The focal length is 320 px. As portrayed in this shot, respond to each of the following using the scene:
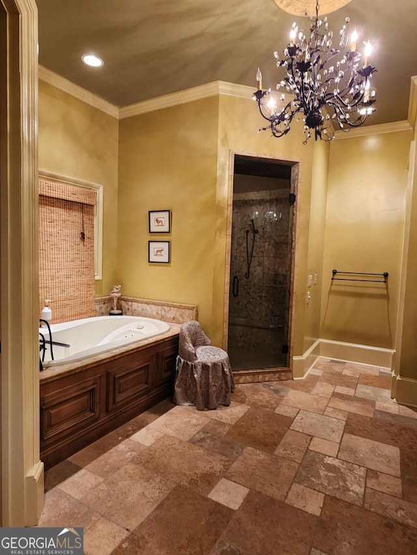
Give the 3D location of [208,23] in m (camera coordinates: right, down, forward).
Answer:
(0.00, -1.91, 2.38)

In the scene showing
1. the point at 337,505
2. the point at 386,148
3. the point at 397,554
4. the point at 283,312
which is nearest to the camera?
the point at 397,554

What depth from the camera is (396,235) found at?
13.4 feet

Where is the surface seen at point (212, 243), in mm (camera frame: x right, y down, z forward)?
(39, -367, 3430)

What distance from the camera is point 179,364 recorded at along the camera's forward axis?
303 cm

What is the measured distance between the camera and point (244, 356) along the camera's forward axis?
4.22m

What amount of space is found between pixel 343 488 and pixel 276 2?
3.21m

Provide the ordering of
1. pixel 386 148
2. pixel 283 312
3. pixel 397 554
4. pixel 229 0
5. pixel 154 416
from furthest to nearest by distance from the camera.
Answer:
pixel 283 312, pixel 386 148, pixel 154 416, pixel 229 0, pixel 397 554

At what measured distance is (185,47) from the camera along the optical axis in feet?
8.73

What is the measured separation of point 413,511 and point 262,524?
0.89 meters

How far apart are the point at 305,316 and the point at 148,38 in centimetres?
313

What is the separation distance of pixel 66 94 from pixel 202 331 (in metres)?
2.89

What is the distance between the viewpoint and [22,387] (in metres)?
1.54

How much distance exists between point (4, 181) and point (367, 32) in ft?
9.05

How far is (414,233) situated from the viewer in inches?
123

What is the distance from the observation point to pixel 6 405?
1.53 meters

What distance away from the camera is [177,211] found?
3625 millimetres

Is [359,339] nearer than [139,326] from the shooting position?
No

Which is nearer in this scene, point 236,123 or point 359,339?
point 236,123

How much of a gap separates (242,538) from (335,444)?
1.16 meters

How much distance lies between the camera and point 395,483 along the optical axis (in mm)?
2020

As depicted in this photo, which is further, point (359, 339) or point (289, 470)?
point (359, 339)

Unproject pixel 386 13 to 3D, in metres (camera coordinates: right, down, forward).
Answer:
(1.25, -1.85, 2.21)
